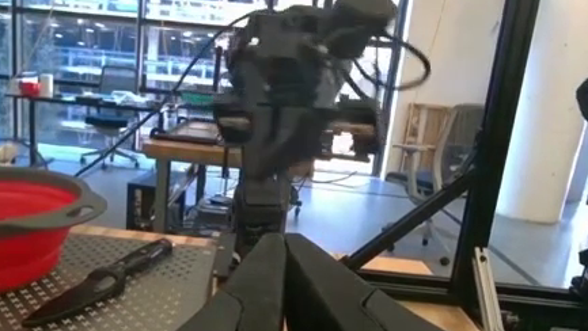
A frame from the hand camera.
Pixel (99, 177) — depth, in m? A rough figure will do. 3.48 m
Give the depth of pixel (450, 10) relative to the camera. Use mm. 3866 mm
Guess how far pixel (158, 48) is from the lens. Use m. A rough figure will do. 3.76 m
